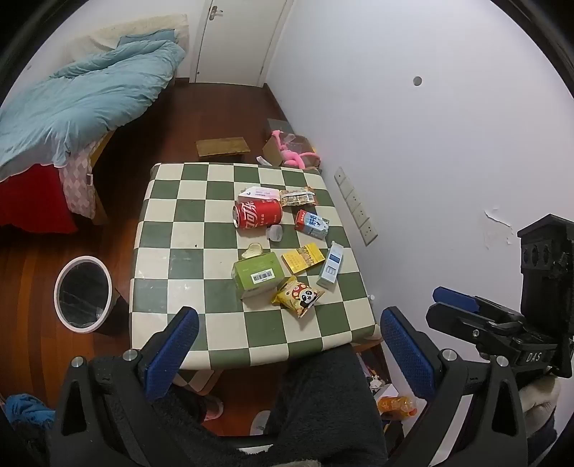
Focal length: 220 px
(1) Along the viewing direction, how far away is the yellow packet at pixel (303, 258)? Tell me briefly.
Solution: 53.8 cm from the camera.
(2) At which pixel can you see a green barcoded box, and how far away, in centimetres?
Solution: (257, 275), 41.0 cm
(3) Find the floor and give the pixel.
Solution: (215, 118)
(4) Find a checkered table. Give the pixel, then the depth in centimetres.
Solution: (172, 215), 49.8 cm
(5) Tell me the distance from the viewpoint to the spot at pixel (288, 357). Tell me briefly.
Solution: 41.9 cm from the camera.
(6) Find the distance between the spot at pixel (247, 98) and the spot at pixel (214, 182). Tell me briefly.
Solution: Best guess: 195.6 cm.
